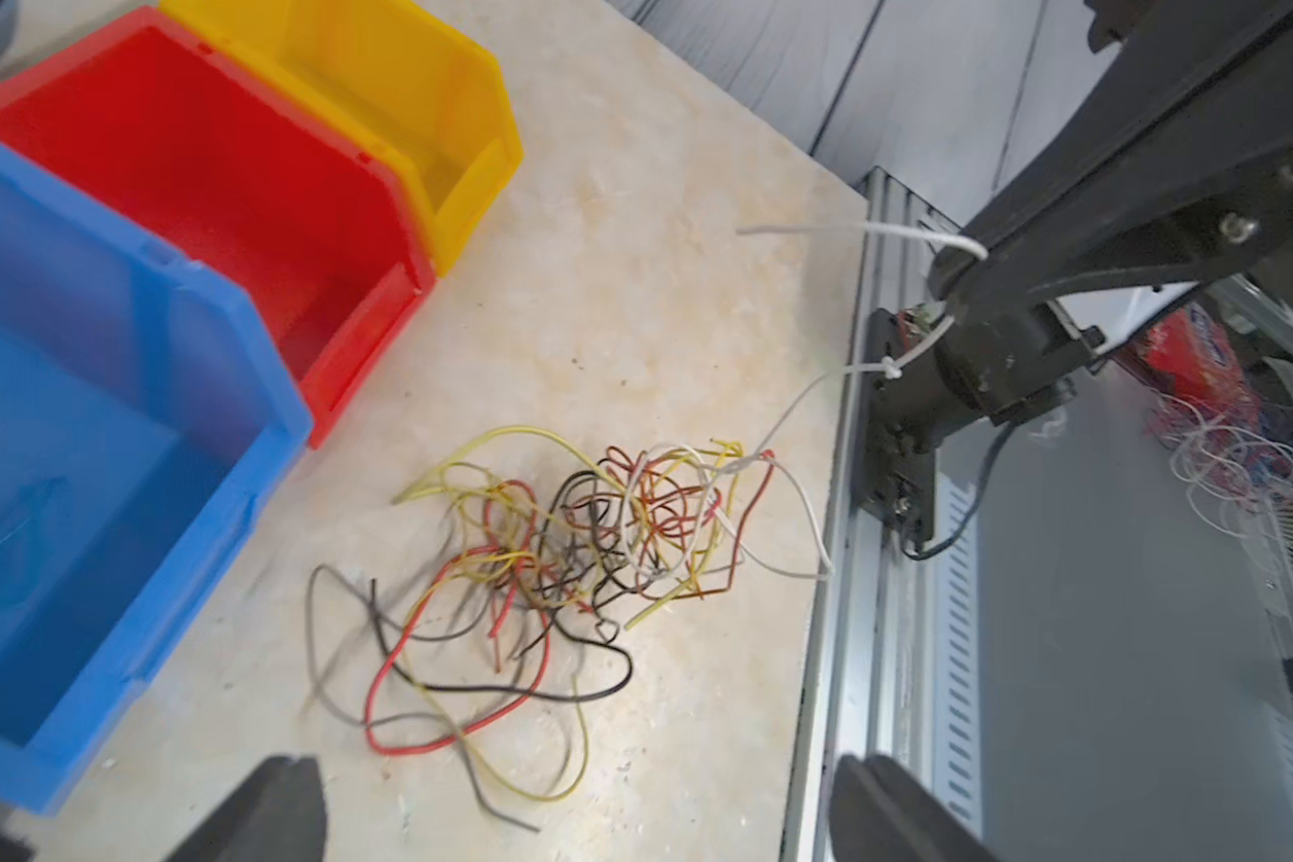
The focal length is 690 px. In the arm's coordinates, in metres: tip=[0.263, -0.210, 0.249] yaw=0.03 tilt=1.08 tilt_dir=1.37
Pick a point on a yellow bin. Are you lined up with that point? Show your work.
Yellow bin: at (400, 81)
Going straight down, the gripper lands at: (330, 827)
Error right in the image ≈ -0.025 m, after correcting for the viewing angle (in raw pixels, the point is right of the landing spot)
Error up in the image ≈ 0.374 m
Image right, in the arm's axes = (cos(yaw), sin(yaw)) = (cos(0.03), sin(0.03)) = (1.000, 0.030)
Image up, in the arm's axes = (-sin(yaw), cos(yaw)) = (-0.030, 1.000)
Move = error right × image right + error up × image up = -0.025 × (1.000, 0.030) + 0.374 × (-0.030, 1.000) = (-0.036, 0.373) m
New position = tip + move = (0.263, -0.210) + (-0.036, 0.373) = (0.227, 0.163) m
Distance to move = √((-0.036)² + 0.373²) = 0.375 m
Lined up (within 0.02 m)? 0.375 ≥ 0.02, so no
